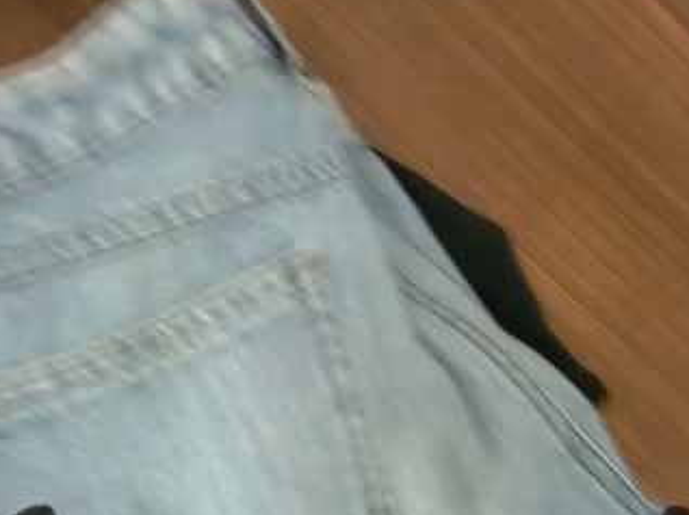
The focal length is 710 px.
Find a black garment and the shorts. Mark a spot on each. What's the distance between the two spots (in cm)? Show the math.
Black garment: pixel (484, 271), depth ≈ 33.9 cm
Shorts: pixel (150, 401), depth ≈ 27.7 cm
Gap in the image plane ≈ 15.1 cm
Depth gap = 33.9 - 27.7 = 6.2 cm
Straight-line distance = √(gap in the image plane² + depth gap²) = √(15.1² + 6.2²) = 16.3 cm
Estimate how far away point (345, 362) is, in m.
0.300
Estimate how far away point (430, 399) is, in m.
0.310
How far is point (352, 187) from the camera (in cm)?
31.8
